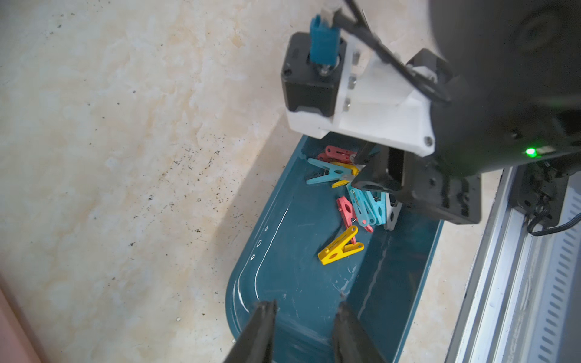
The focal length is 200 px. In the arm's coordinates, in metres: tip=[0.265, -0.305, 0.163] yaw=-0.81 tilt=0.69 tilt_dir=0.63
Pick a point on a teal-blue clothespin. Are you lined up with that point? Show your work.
Teal-blue clothespin: pixel (337, 170)
Spot straight below the gripper: (282, 266)
Gap right in the picture ≈ 0.067 m
Gap up in the picture ≈ 0.106 m
Picture right, in the arm's axes = (cos(yaw), sin(yaw)) = (cos(-0.81), sin(-0.81)) = (0.689, -0.724)
Picture up, in the arm's axes = (-sin(yaw), cos(yaw)) = (0.724, 0.689)
Move = gap right × picture right + gap up × picture up = 0.067 × (0.689, -0.724) + 0.106 × (0.724, 0.689) = (0.123, 0.025) m
Goal = tip + move = (0.265, -0.305) + (0.123, 0.025) = (0.388, -0.280) m
Distance to move = √(0.123² + 0.025²) = 0.126 m
Lined up (within 0.02 m)? 0.126 ≥ 0.02, so no
